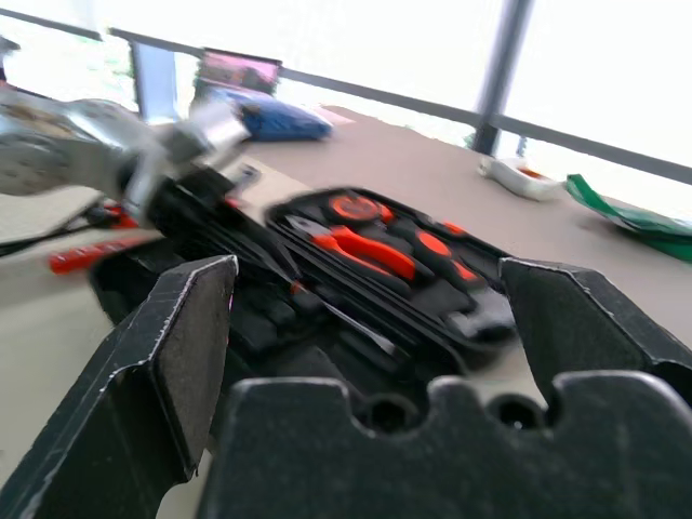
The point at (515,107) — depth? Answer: ~85.2 cm.
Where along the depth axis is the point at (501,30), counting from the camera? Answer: ~82.2 cm.
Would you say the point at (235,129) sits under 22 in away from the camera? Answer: Yep.
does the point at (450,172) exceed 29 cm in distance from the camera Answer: Yep.
